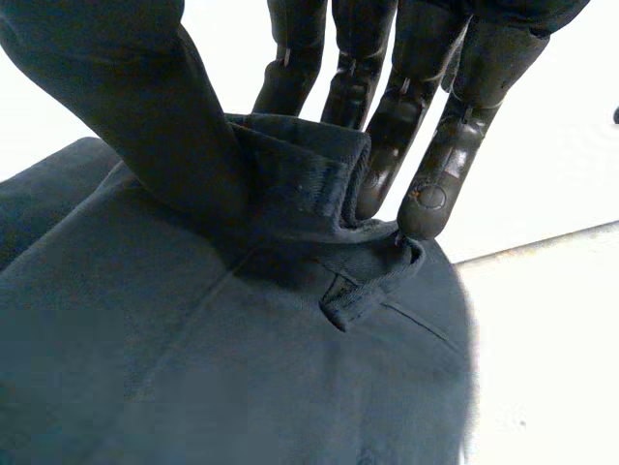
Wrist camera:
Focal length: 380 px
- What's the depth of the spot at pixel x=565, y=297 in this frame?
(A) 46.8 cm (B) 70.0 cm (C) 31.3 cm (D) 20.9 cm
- B
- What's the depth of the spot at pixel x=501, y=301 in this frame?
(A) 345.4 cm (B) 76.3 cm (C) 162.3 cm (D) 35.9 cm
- B
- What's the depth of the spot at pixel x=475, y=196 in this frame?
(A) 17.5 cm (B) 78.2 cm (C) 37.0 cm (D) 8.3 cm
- B
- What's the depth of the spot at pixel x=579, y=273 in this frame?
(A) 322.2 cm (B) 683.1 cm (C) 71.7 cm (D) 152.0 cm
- C
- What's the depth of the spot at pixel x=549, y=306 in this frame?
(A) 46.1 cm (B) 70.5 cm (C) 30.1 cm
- B
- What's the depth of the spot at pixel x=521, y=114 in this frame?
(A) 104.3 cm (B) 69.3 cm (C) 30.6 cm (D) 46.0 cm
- B
